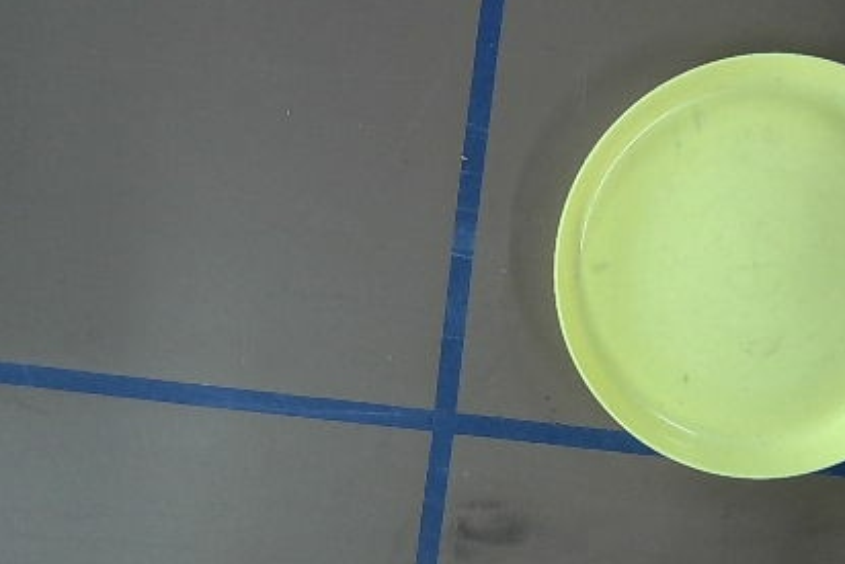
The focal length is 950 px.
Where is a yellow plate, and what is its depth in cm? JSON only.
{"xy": [770, 265], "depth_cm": 42.7}
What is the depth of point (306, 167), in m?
0.421
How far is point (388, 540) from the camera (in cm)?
44.1
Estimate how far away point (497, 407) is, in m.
0.435
